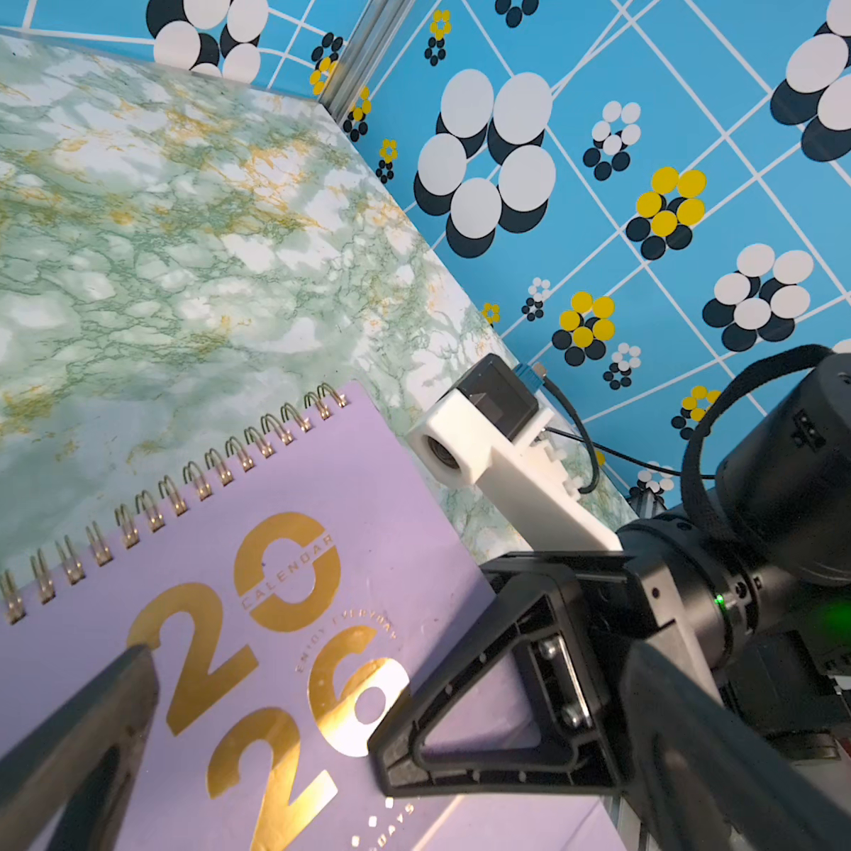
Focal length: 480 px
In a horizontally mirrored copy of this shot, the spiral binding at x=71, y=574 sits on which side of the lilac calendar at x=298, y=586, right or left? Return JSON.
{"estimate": "right"}
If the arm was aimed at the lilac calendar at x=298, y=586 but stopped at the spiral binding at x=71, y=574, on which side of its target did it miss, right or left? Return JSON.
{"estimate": "left"}
